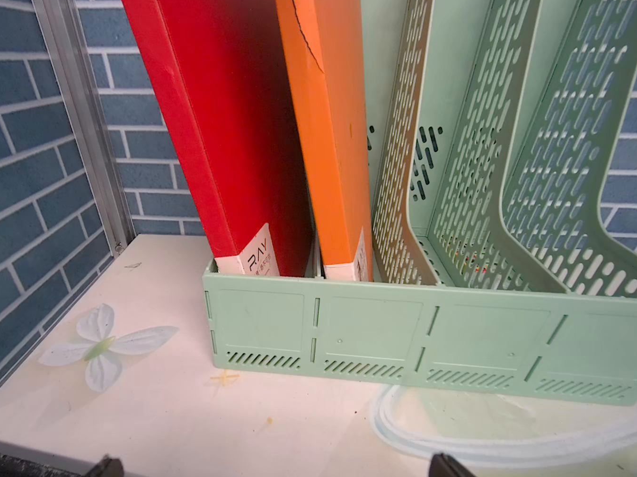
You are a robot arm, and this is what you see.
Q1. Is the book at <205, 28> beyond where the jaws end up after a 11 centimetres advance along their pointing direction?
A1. yes

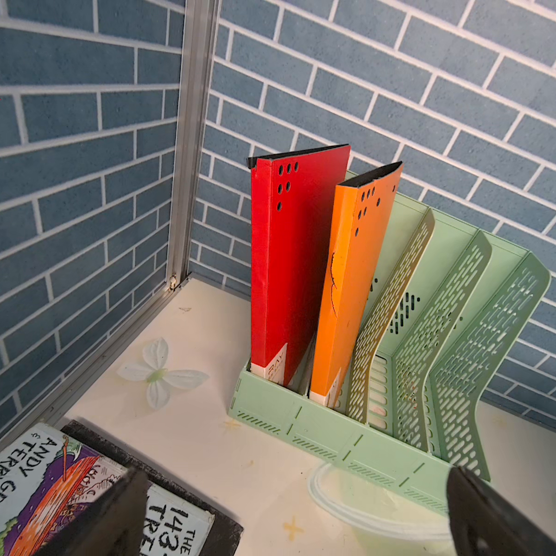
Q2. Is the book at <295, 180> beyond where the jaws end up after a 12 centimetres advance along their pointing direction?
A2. yes

